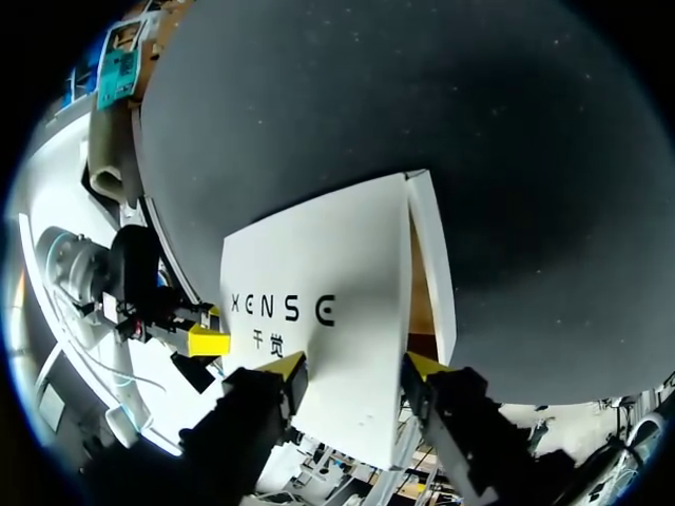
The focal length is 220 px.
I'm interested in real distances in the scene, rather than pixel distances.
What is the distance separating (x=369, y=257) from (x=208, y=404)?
12.014 ft

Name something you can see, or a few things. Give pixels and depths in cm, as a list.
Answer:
- lid (328, 306): 10.7 cm

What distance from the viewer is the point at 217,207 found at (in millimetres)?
253

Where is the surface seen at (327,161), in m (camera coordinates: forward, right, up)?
(0.147, -0.018, 0.078)

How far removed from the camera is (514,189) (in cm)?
9.6

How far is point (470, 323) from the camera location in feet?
0.52

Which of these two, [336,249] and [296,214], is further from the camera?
[296,214]

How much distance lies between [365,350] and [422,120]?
129 mm

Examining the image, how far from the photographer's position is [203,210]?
282 mm

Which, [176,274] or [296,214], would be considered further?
[176,274]

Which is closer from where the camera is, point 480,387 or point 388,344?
point 480,387

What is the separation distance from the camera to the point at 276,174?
176 mm

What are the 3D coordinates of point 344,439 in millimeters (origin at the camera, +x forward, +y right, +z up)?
(110, -5, -108)

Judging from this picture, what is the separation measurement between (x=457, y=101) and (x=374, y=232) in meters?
0.09

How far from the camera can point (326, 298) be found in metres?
0.11

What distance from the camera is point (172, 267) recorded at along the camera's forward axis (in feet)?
3.13

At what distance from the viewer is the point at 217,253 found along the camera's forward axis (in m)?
0.32

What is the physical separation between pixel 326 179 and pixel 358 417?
16.1cm
